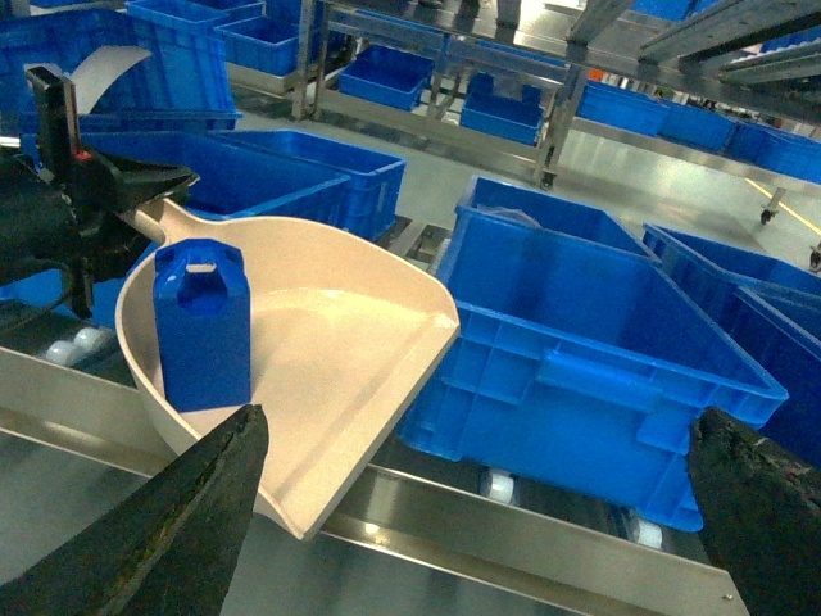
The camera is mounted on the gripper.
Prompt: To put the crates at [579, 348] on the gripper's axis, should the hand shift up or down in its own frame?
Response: Down.

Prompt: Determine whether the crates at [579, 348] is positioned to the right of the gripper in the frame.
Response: Yes.

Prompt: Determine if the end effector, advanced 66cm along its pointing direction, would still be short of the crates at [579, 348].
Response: No.

